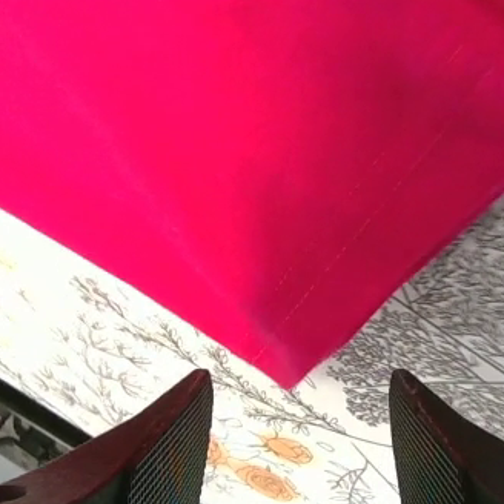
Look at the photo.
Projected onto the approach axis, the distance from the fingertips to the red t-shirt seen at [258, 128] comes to 33 millimeters.
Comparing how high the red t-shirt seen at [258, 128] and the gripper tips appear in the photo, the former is higher.
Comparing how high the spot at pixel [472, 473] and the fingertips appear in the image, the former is lower.
